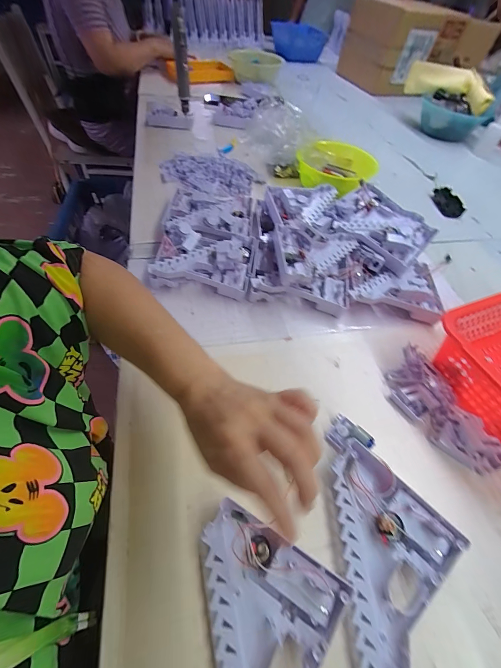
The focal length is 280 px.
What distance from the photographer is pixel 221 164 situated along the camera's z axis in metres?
0.705

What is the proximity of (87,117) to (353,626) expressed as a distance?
5.827ft

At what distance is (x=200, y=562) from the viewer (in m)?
0.266

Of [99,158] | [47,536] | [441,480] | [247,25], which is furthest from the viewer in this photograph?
[247,25]

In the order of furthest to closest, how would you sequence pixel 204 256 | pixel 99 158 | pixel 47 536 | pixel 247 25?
pixel 247 25 → pixel 99 158 → pixel 204 256 → pixel 47 536

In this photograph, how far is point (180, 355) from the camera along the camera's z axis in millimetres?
265

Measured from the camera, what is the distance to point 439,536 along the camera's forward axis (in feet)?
0.920

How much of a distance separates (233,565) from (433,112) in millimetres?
1444

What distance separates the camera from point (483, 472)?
0.339 metres

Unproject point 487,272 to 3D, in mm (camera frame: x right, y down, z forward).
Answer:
(501, -129, 600)

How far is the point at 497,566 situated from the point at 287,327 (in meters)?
0.355

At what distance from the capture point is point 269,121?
0.861 metres

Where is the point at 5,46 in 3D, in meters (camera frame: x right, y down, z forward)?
(-1.017, -1.196, 1.184)

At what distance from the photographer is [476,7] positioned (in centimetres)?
142.7

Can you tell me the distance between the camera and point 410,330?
1.566 ft

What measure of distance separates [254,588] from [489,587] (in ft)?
0.779

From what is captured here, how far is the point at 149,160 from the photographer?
755mm

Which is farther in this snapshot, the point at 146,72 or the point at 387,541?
the point at 146,72

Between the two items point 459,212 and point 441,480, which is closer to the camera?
point 441,480

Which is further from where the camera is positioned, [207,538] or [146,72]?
[146,72]

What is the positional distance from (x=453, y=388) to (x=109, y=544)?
46.1cm

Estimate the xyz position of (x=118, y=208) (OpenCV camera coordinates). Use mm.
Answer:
(-556, -531, 1196)

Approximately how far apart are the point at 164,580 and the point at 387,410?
1.053 feet
